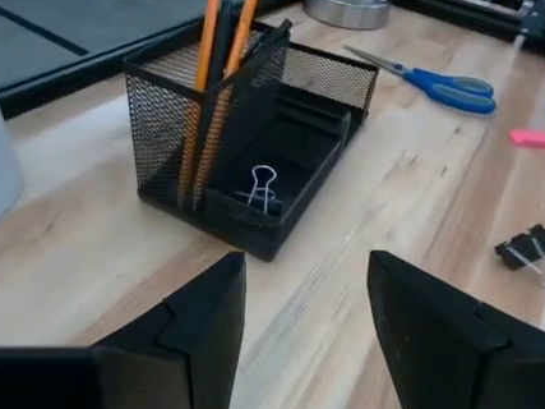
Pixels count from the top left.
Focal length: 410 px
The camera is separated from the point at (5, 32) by 91.7 inches.
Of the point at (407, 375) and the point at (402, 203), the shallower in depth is the point at (407, 375).
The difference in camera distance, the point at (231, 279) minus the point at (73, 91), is -11.1 inches.
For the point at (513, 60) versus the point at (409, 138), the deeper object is the point at (513, 60).
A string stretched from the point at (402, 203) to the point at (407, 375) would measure 9.8 inches.
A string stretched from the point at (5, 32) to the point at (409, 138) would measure 106.8 inches.
